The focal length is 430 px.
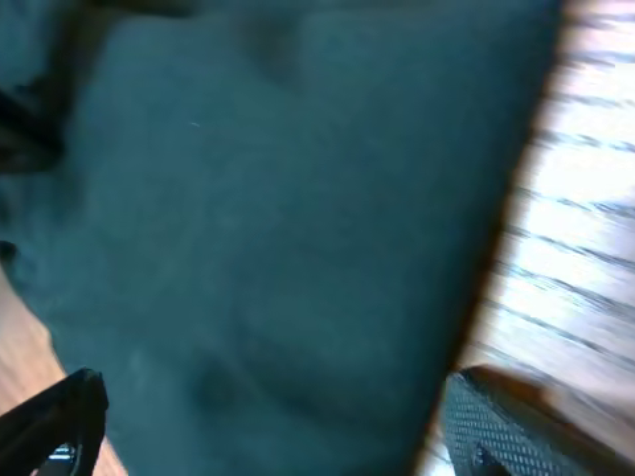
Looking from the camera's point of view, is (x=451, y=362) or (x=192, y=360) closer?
(x=451, y=362)

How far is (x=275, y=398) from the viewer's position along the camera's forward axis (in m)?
0.13

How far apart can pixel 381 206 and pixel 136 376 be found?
13.1 centimetres

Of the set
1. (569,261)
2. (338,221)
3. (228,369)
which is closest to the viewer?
(569,261)

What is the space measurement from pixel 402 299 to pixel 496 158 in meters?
0.04

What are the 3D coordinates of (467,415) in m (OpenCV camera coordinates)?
(0.029, 0.035, 0.087)

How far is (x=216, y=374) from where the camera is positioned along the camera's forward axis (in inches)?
5.76

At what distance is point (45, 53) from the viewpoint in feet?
0.72

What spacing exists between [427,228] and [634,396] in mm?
51

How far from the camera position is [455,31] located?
104 millimetres

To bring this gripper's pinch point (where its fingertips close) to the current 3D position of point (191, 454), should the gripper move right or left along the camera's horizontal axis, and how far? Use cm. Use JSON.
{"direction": "left", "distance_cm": 3.7}

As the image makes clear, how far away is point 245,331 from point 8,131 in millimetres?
134

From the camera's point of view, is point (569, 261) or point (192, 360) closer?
point (569, 261)

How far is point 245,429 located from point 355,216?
80 mm

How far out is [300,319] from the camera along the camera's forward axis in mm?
126

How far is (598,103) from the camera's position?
3.67 inches

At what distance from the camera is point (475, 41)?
0.10 metres

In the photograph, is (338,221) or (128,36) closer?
(338,221)

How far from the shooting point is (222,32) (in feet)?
0.48

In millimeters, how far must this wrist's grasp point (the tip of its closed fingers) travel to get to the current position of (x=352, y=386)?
31

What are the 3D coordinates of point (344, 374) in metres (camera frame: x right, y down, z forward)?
(0.007, 0.037, 0.119)

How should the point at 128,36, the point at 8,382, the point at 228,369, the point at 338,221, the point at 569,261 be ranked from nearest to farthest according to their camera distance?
the point at 569,261 < the point at 338,221 < the point at 228,369 < the point at 128,36 < the point at 8,382

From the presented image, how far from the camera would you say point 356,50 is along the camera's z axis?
0.383 ft

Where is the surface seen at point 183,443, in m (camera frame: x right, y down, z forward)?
(-0.051, 0.078, 0.157)

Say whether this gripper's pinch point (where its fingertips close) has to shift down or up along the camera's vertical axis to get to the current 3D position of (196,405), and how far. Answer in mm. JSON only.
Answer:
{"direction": "down", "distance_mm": 27}

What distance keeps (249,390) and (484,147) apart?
0.326 ft

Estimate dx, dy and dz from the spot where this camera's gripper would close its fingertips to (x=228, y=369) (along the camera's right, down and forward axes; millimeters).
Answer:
(-20, 10, 48)
